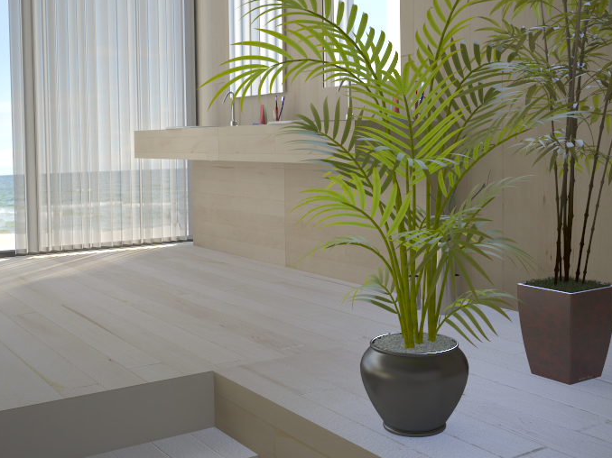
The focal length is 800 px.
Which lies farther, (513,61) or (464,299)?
(513,61)

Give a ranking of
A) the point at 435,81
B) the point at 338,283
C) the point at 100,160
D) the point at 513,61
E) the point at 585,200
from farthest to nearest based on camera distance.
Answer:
the point at 100,160
the point at 338,283
the point at 435,81
the point at 513,61
the point at 585,200

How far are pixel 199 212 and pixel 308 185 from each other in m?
1.37

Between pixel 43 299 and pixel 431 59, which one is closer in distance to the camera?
pixel 431 59

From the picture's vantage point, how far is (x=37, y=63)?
16.1 feet

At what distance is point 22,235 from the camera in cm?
493

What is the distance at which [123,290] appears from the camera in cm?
382

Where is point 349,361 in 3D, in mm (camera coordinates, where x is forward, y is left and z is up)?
(2526, -138, -415)

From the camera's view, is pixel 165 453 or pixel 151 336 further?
pixel 151 336

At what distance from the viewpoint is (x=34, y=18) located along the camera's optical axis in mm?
4889

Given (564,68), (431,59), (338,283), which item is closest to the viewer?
(431,59)

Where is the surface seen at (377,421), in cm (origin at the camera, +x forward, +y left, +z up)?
(199, -18, -47)

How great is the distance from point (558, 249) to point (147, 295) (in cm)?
205

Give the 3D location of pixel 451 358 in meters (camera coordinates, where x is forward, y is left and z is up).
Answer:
(1.84, -0.33, -0.30)

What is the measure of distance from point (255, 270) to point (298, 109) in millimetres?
932

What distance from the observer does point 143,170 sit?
5.35 metres

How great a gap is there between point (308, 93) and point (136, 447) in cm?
252

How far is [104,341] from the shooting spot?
2.86 meters

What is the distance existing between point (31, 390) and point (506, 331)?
160 centimetres

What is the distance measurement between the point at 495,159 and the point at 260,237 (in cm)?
180

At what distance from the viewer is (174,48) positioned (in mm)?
5389

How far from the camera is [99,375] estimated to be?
96.1 inches

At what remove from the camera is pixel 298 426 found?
2.06 meters
